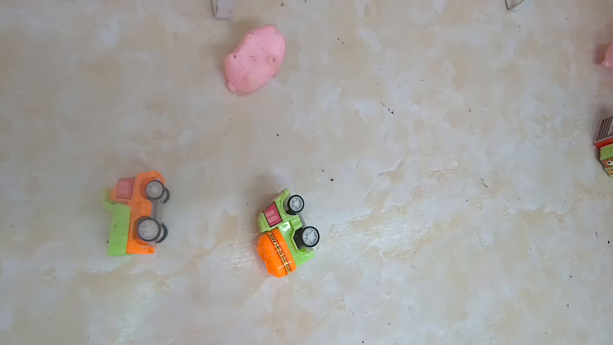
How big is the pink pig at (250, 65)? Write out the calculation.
Physical span ~ 5.1 cm
Opposite edges: (228, 88), (281, 34)
Span in the image = sqrt((281 - 228)**2 + (88 - 34)**2) = 76 px
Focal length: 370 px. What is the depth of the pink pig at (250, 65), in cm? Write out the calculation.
Depth = focal length * physical span / span in the image = 370 * 5.1 / 76 = 24.8 cm
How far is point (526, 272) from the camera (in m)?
0.327
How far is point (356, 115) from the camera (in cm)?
30.0
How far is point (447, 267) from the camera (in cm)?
30.5
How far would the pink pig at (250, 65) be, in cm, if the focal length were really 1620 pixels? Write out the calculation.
Depth = focal length * physical span / span in the image = 1620 * 5.1 / 76 = 108.7 cm
